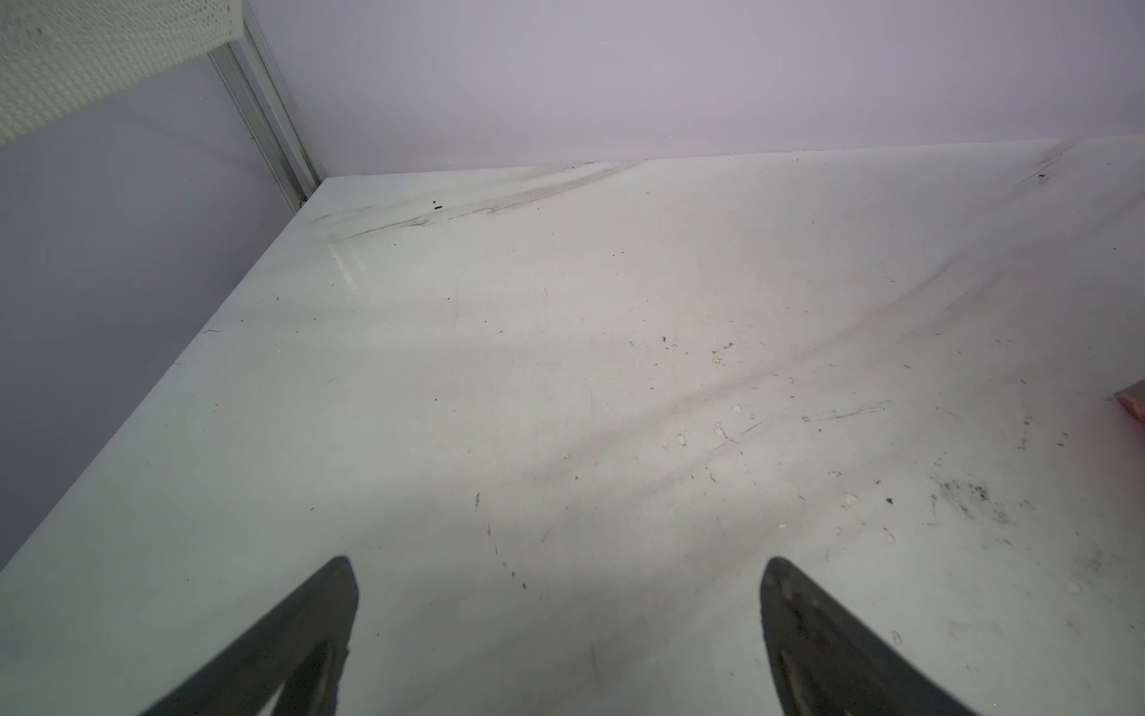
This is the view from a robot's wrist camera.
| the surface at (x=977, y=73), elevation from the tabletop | 4 centimeters |
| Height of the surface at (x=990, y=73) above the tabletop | 4 centimeters |
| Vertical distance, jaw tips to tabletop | 7 centimeters |
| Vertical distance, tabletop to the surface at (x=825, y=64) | 5 centimeters |
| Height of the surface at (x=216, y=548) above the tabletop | 0 centimeters |
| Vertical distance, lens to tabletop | 17 centimeters |
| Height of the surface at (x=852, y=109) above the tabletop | 2 centimeters |
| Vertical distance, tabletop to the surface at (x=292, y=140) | 3 centimeters |
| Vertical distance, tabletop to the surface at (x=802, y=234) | 0 centimeters |
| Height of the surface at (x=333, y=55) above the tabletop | 9 centimeters |
